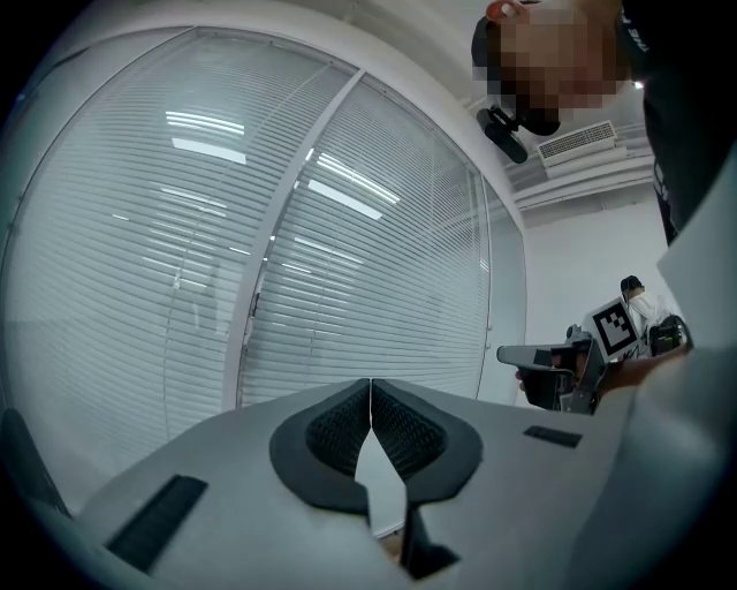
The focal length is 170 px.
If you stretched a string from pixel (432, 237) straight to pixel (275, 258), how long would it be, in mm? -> 595
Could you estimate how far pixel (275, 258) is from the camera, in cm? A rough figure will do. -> 39
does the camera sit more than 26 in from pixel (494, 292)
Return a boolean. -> true
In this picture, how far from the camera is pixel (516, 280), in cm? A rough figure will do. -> 133
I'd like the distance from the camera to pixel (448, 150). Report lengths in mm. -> 882
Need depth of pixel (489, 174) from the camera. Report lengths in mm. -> 1273
